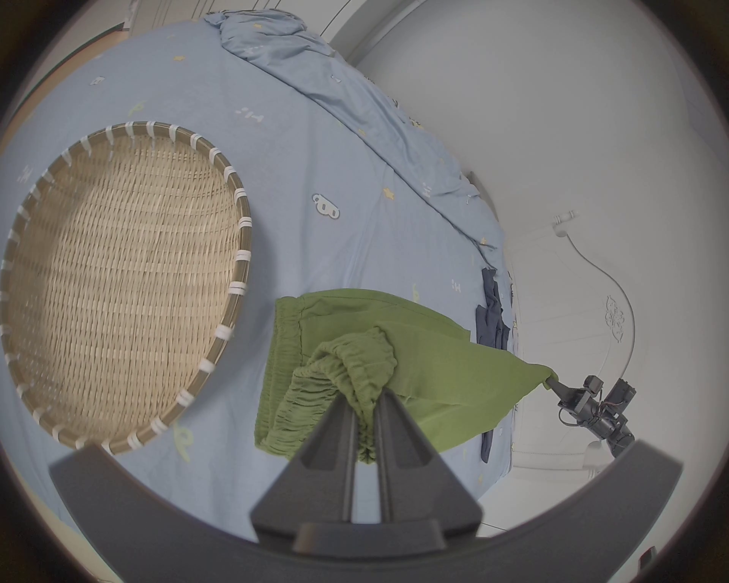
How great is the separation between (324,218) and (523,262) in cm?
128.5

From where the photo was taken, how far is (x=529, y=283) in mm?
943

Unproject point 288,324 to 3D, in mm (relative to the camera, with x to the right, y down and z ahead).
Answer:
(-83, 35, 203)

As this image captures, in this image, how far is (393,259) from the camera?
1.215ft

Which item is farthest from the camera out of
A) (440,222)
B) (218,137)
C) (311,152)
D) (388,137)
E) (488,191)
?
(488,191)

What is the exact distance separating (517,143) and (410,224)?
142.0 cm

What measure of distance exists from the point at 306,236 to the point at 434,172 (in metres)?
0.490

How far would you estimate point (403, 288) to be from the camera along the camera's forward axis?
369 millimetres

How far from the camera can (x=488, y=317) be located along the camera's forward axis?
0.616 meters

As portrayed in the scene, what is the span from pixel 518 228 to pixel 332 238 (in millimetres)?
1467

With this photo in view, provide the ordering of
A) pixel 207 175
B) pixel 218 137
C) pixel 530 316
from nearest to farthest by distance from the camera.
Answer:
1. pixel 207 175
2. pixel 218 137
3. pixel 530 316

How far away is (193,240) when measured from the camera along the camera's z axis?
0.157m

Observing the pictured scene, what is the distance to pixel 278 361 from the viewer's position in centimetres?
18.0

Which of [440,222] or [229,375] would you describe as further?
[440,222]

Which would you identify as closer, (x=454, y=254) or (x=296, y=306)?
(x=296, y=306)

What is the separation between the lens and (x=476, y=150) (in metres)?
1.121

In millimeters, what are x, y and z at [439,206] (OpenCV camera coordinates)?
(232, -265, 557)

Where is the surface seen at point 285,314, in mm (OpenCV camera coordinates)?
(-86, 25, 205)

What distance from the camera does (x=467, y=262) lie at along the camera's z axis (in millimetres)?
630

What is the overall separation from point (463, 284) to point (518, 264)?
0.837 metres

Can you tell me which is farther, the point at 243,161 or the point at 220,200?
the point at 243,161

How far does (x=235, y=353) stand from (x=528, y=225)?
164.9cm

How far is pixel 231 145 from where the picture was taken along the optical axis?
208 millimetres
